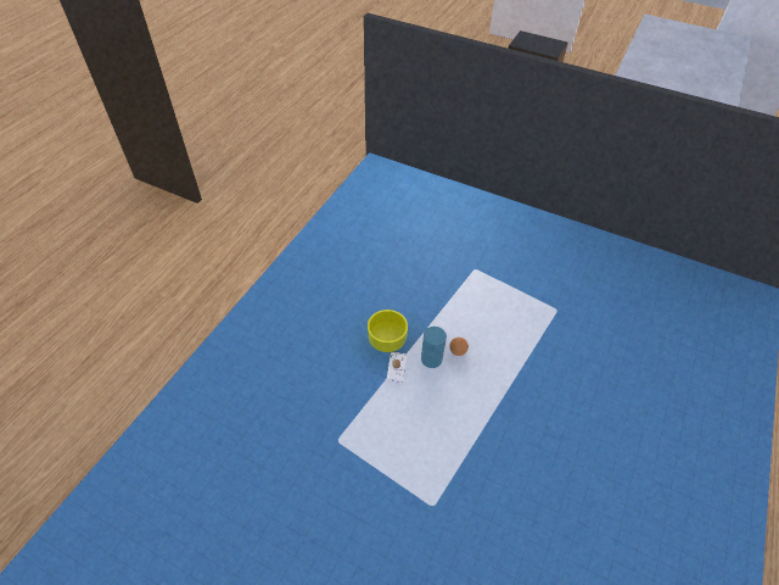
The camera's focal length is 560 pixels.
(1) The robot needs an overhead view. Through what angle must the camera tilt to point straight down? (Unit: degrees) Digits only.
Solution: 39
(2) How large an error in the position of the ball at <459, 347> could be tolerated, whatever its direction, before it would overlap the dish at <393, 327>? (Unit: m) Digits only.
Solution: 0.093
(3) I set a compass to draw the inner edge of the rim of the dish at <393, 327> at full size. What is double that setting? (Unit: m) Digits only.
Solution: 0.078
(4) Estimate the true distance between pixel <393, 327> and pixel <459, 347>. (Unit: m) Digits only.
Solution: 0.157
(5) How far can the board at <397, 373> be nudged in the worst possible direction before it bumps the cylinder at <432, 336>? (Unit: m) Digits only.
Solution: 0.030
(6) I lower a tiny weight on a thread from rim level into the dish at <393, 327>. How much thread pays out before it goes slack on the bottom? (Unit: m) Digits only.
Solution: 0.034
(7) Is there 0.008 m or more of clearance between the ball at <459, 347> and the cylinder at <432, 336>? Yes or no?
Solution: Yes
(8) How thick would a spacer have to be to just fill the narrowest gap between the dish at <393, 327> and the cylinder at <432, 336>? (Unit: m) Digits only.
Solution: 0.043
